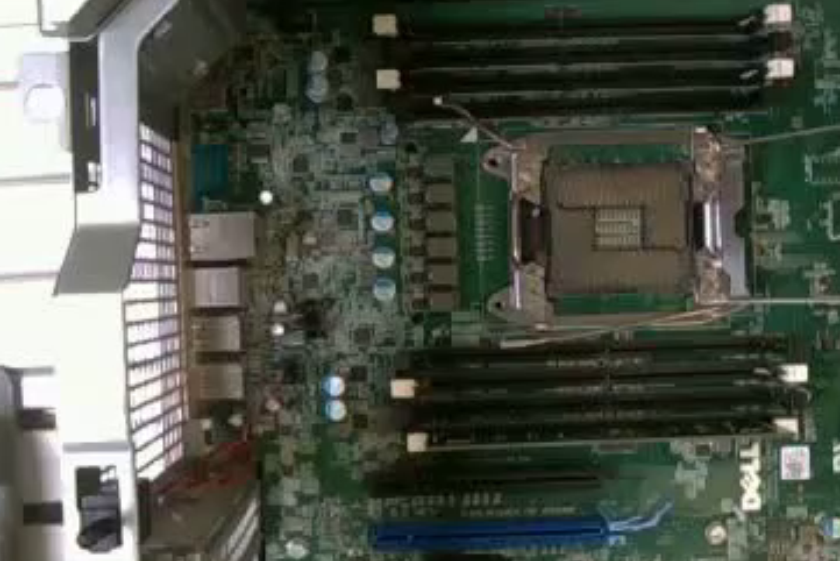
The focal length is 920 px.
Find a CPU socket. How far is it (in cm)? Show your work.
Position in the image: (620, 212)
Edges: (509, 229), (730, 224)
Apparent size = √((730 − 509)² + (229 − 224)²) = 221 px
Actual size ≈ 8.4 cm
Distance = focal length × actual size / apparent size = 920 × 8.4 / 221 = 35.0 cm
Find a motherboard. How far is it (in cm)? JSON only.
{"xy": [594, 292], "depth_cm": 35.3}
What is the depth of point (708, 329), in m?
0.35
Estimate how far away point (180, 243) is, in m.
0.32
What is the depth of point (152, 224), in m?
0.28
